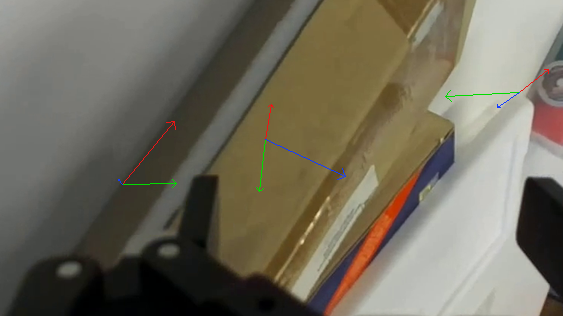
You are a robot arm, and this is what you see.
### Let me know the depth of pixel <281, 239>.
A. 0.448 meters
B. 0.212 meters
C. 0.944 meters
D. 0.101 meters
B

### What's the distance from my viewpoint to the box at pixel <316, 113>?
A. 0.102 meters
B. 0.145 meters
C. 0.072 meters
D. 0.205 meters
D

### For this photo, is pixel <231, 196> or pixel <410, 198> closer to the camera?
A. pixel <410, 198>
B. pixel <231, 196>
B

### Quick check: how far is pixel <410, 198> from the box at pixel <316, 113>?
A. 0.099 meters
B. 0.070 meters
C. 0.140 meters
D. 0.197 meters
D

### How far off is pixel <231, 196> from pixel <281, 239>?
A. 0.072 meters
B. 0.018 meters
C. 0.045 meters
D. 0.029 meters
D

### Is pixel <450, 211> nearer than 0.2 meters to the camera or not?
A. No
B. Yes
A

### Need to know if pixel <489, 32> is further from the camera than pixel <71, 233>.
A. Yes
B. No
A

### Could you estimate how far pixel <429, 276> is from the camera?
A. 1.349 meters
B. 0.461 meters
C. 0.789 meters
B

